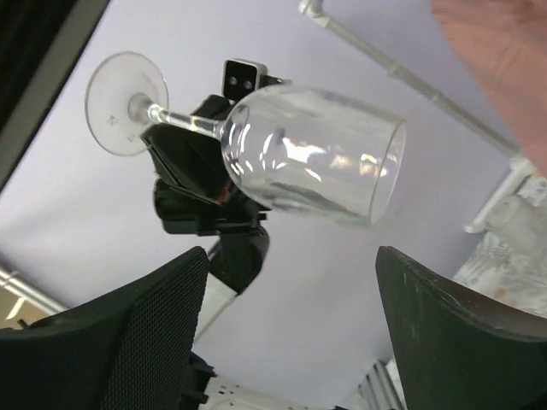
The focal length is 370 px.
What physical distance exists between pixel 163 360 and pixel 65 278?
35.17 inches

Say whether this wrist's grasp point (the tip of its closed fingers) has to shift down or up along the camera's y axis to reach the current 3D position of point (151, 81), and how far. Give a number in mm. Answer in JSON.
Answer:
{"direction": "up", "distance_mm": 106}

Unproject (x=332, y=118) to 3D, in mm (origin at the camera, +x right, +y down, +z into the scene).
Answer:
(27, -39, 166)

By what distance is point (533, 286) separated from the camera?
0.543 metres

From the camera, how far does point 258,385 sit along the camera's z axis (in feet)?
2.824

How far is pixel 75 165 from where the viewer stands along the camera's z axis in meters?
0.836

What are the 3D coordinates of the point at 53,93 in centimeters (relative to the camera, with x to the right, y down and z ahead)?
(-131.3, -66.8, 227.7)

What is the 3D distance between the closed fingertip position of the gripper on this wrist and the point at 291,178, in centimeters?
4.1

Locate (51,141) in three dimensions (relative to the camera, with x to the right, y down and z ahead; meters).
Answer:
(-0.485, -0.140, 0.834)

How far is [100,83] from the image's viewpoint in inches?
9.52

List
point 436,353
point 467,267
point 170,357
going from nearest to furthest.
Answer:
point 436,353
point 170,357
point 467,267

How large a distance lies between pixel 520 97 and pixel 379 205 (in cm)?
42.7

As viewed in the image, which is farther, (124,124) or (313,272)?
(313,272)

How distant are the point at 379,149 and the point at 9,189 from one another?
37.15 inches

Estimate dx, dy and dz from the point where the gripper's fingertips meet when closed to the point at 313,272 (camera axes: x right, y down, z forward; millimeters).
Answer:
(82, 129, 669)

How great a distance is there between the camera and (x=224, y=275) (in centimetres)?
45.2

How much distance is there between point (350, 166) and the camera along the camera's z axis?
16.1 cm

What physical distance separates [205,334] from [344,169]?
778 millimetres

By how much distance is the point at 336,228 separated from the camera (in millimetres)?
803

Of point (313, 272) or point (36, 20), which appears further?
point (36, 20)

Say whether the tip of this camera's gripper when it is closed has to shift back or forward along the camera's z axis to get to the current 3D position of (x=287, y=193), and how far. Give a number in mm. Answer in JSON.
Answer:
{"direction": "forward", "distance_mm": 32}

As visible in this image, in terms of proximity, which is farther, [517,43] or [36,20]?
[36,20]

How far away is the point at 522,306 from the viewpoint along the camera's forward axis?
53.9cm

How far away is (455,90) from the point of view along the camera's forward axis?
748 mm

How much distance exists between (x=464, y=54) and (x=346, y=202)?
0.437m

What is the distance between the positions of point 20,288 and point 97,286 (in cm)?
15.7

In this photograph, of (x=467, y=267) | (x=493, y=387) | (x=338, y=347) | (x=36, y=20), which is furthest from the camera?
(x=36, y=20)
